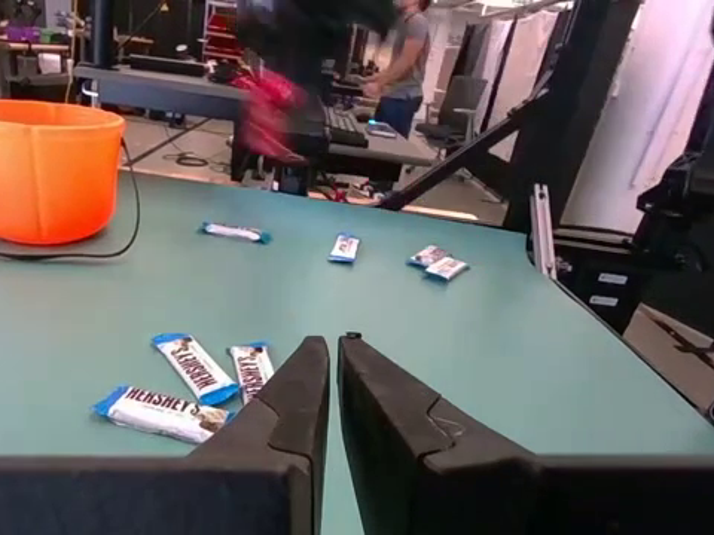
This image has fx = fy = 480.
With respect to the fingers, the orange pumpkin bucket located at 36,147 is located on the left.
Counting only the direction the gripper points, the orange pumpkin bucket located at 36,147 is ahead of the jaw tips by 0.368 m.
